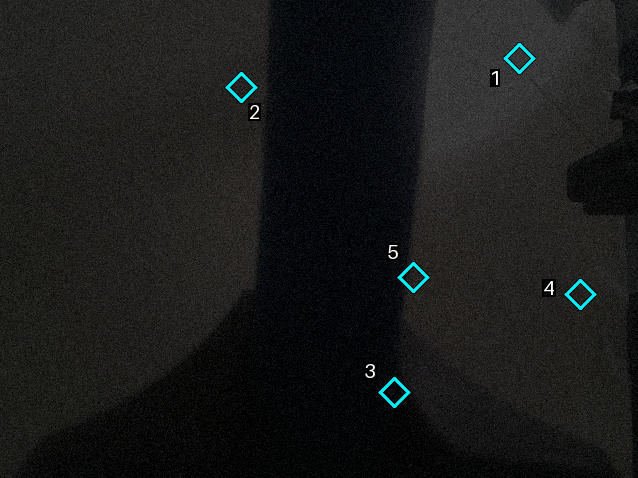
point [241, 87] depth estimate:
38cm
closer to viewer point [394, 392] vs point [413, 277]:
Point [394, 392]
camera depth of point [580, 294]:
53cm
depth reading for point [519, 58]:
82cm
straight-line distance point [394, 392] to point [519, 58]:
86cm
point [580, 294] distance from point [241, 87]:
41cm
